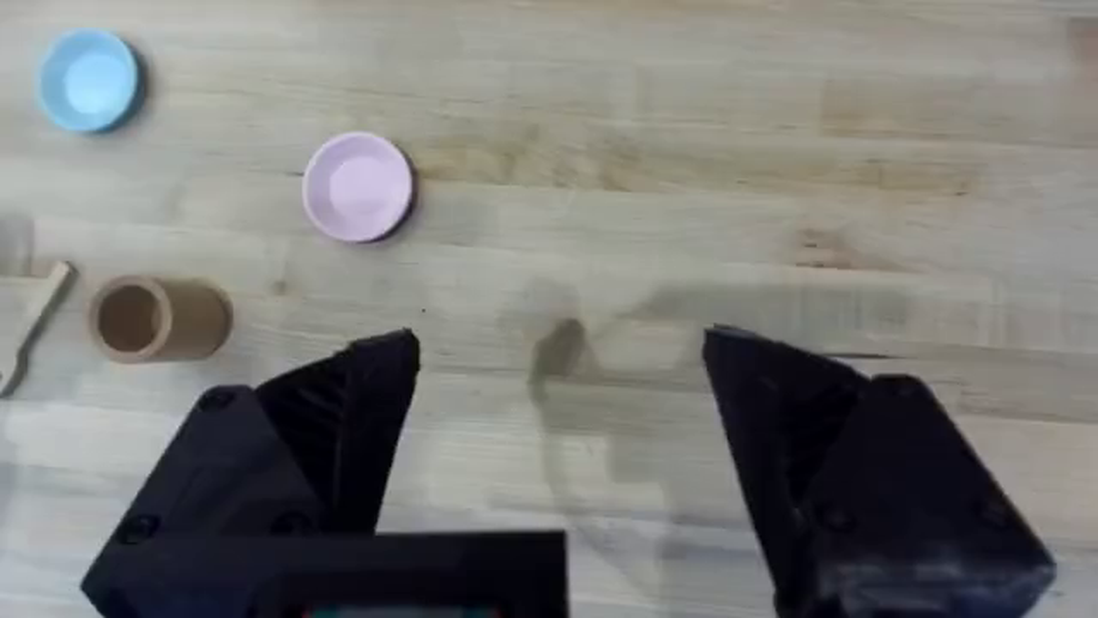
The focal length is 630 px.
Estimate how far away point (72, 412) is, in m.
0.464
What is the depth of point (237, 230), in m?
0.463
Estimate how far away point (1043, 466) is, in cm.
40.8
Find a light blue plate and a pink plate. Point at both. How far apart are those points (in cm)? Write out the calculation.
Light blue plate: pixel (86, 79), depth ≈ 47.7 cm
Pink plate: pixel (357, 186), depth ≈ 45.4 cm
Offset in the image plane ≈ 23.0 cm
Depth offset = 47.7 − 45.4 = 2.3 cm
Total distance = √(offset in the image plane² + depth offset²) = √(23.0² + 2.3²) = 23.1 cm
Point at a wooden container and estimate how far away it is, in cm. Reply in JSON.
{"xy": [160, 321], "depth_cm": 44.3}
